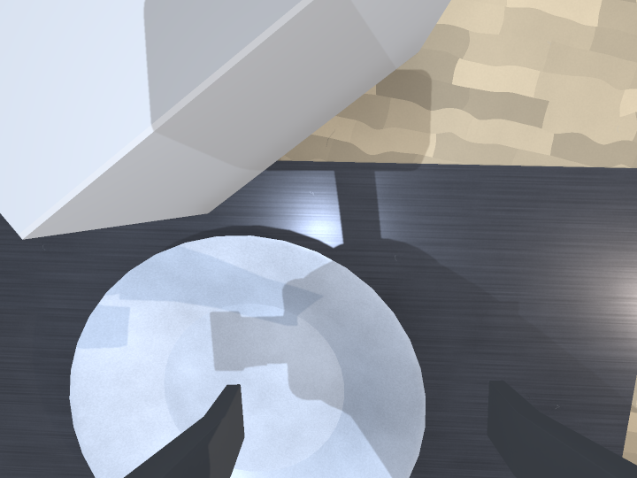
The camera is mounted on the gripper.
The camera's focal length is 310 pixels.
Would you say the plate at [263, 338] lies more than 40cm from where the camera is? no
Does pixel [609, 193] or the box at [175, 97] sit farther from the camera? It would be pixel [609, 193].
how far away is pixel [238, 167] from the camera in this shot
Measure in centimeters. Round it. That's 12cm.
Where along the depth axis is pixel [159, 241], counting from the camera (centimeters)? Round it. Close to 16cm.
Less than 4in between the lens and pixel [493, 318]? no
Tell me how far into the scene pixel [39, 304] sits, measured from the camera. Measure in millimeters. About 166mm.
